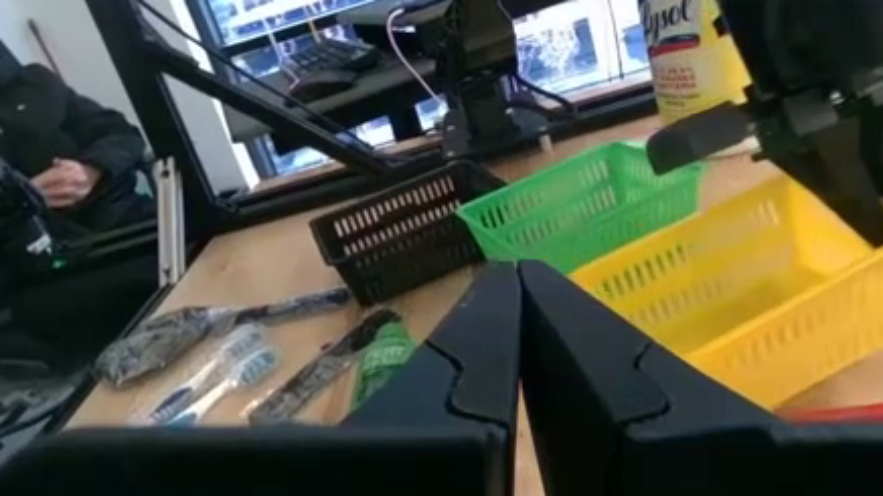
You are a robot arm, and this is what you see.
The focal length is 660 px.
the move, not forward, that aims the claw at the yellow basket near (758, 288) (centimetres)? right by 16.1 / down by 14.4
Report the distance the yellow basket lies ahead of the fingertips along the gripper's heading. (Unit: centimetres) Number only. 24.4
